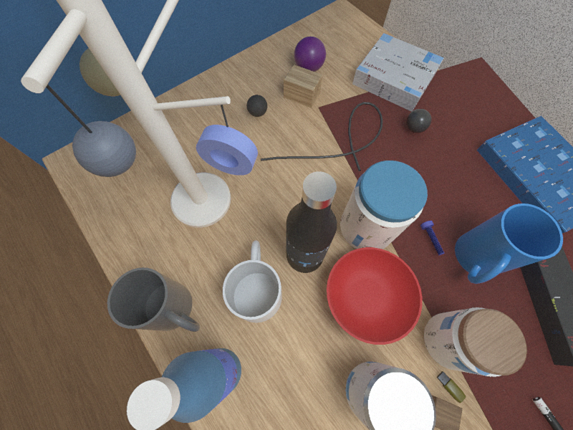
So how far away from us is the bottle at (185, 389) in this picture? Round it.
around 23 centimeters

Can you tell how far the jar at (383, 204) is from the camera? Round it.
around 36 centimeters

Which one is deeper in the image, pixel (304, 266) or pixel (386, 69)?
pixel (386, 69)

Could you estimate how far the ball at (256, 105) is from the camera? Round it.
around 55 centimeters

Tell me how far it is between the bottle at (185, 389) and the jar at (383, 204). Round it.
around 28 centimeters

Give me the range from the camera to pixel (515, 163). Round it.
around 51 centimeters

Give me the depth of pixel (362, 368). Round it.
around 38 centimeters

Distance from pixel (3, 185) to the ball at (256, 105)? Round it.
around 144 centimeters

